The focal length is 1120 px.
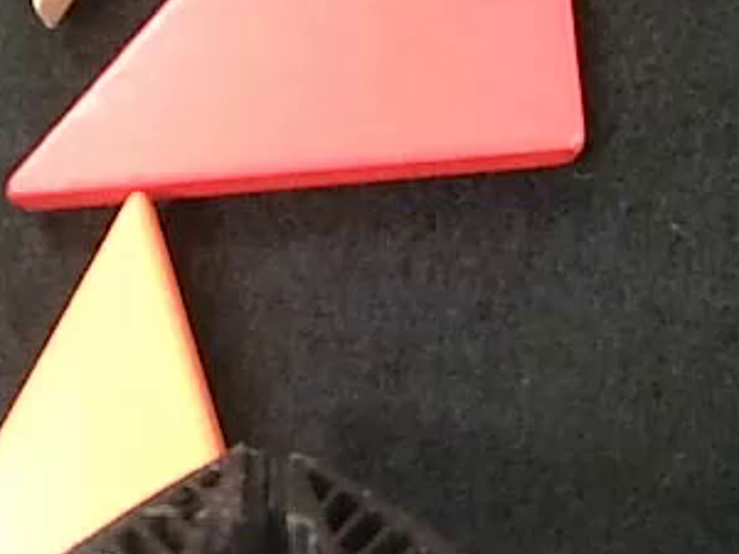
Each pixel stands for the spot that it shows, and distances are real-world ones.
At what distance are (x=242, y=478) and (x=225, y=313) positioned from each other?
0.97 inches

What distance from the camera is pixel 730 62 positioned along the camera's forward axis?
5.44 inches

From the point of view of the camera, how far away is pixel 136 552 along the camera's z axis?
0.343 ft

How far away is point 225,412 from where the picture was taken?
13.1 centimetres

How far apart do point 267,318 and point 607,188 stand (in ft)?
0.143

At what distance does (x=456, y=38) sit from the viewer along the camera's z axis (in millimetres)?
128

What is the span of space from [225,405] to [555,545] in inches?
1.65

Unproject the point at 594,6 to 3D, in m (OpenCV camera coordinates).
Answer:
(0.027, -0.033, 0.138)

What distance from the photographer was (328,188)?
0.440 feet

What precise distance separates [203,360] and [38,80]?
0.039 metres

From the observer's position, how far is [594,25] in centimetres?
13.8

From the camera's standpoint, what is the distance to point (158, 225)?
0.127m

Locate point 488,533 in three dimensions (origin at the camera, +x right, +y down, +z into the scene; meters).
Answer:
(0.014, 0.030, 0.130)

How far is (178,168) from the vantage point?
126mm

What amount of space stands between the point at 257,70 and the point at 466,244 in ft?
0.105

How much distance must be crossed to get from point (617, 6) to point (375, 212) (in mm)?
39

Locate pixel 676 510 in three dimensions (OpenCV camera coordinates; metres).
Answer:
(0.036, 0.027, 0.131)

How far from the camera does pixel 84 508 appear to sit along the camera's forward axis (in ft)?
0.394
